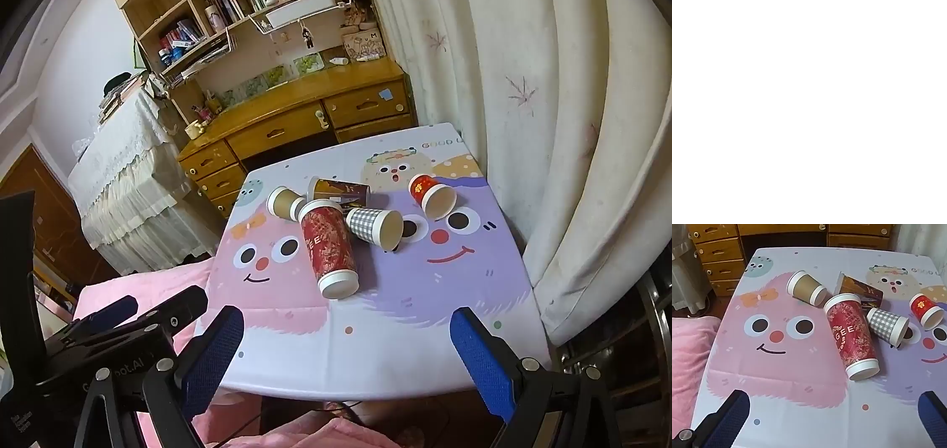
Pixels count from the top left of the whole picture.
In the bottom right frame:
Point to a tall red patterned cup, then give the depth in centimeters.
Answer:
(851, 336), 40.4 centimeters

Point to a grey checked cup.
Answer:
(888, 326)

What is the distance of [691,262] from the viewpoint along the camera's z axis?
4.576ft

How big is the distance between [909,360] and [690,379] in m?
0.676

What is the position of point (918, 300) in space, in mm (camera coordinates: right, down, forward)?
(292, -98, 488)

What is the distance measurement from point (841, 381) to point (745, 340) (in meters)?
0.261

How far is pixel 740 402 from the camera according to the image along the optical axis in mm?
106

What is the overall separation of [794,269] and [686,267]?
1203 mm

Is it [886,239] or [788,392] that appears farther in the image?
[886,239]

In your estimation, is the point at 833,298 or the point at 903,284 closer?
the point at 833,298

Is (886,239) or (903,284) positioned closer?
(903,284)

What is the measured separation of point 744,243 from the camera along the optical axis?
1242 millimetres

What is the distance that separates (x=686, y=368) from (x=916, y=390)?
0.709m

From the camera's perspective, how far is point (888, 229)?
103.4 cm

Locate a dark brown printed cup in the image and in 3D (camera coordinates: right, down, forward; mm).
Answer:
[860, 289], at (127, -115, 490)

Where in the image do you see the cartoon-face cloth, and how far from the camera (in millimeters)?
(787, 419), 387 millimeters

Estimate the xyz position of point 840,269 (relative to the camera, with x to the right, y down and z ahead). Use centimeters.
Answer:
(10.3, -22.7, 66.0)

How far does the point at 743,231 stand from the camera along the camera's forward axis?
3.745 feet

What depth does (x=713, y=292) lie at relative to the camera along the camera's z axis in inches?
65.50

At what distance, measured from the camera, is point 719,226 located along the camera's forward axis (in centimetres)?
112.1

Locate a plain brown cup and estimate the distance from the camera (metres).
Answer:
(806,288), 0.529 metres

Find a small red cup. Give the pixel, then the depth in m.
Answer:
(926,309), 0.461 m

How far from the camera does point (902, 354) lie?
458 mm
